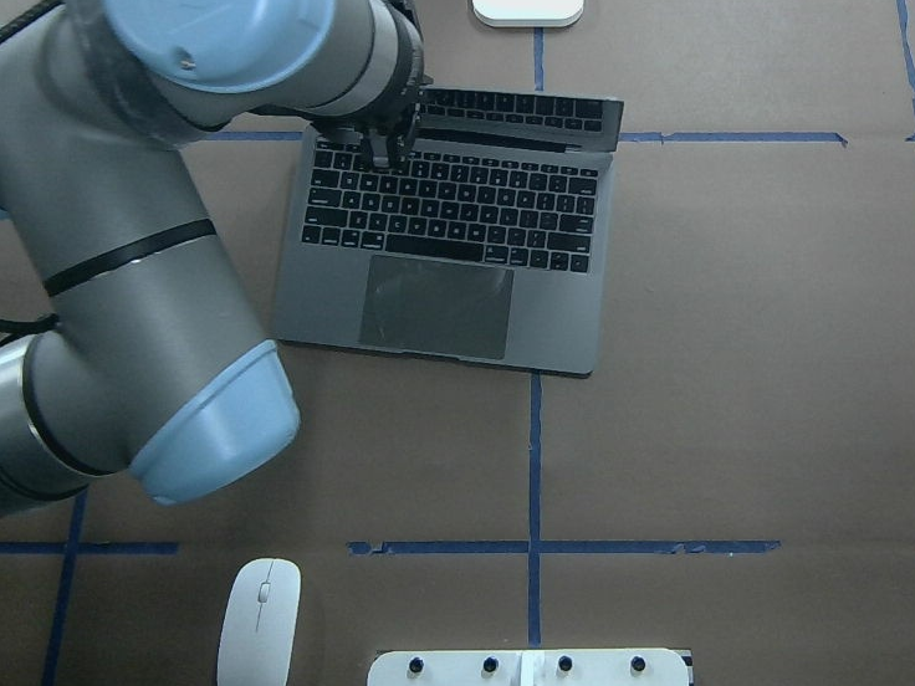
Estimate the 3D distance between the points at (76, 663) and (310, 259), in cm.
38.5
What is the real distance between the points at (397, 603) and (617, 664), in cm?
19.1
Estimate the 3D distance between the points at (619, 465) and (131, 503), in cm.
43.3
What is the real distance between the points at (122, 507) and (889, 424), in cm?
69.0
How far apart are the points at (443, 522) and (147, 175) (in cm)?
48.3
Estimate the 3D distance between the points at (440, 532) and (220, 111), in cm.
49.8
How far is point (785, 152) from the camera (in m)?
0.893
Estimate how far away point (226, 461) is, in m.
0.373
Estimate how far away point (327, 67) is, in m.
0.391
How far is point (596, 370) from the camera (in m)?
0.812
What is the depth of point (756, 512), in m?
0.767
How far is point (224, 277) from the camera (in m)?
0.394
